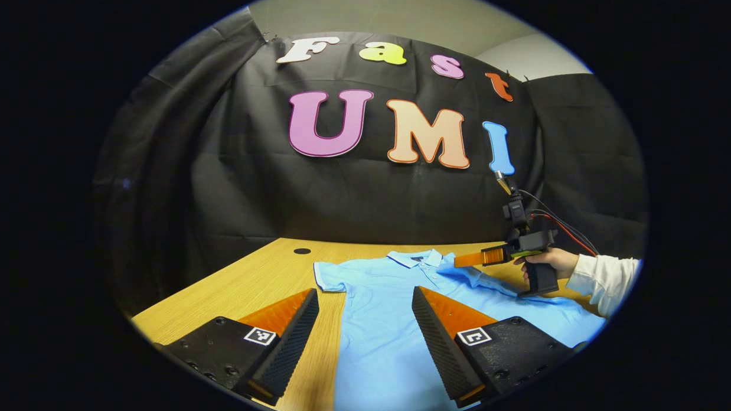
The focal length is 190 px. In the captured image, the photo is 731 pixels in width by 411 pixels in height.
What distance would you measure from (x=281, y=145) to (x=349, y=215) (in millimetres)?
389

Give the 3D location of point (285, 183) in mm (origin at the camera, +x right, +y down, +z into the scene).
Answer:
(-289, -90, 636)

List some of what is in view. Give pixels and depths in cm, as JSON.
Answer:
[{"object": "square black-and-white marker", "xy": [260, 336], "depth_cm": 5.8}]

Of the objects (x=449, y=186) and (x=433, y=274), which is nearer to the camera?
(x=433, y=274)

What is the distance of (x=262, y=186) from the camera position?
632 mm

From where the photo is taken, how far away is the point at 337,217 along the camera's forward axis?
0.658 m

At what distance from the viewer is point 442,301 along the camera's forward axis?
0.111 metres

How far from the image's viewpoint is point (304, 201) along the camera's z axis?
647 millimetres

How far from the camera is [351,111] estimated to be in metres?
0.616

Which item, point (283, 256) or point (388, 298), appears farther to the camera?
point (283, 256)

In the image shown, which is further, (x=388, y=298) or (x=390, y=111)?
(x=390, y=111)

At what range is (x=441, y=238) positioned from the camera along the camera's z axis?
67.7cm

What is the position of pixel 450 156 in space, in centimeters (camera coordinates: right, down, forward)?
(31.9, -21.4, 64.1)

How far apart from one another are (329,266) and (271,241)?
0.366 meters

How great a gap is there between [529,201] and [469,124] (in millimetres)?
444

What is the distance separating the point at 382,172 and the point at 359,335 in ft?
1.833

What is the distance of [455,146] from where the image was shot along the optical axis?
2.094ft

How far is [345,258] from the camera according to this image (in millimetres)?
505
